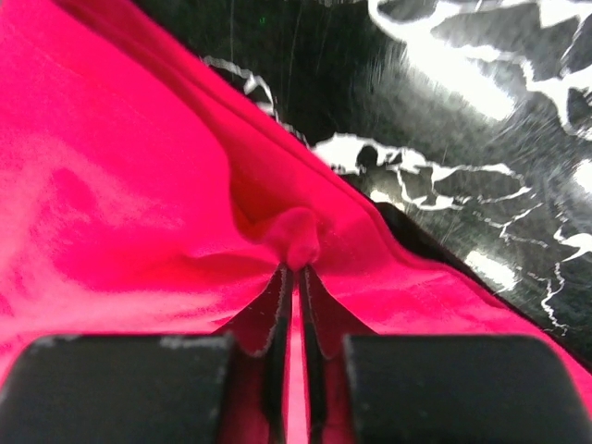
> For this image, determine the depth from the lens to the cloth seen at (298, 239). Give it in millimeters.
137
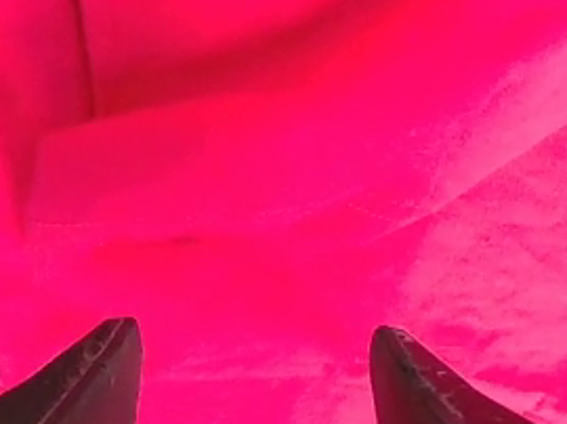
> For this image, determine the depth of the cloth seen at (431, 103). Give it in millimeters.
192
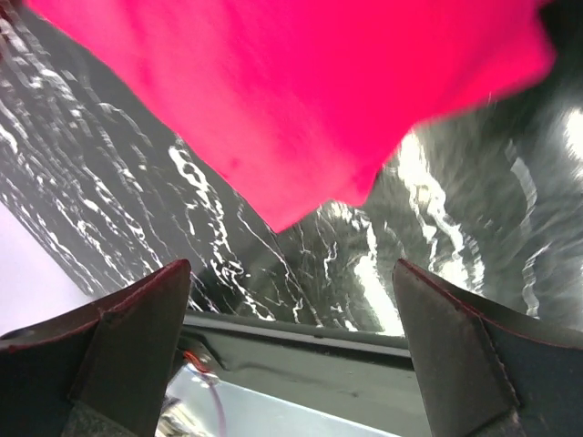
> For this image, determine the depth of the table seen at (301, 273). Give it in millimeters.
305
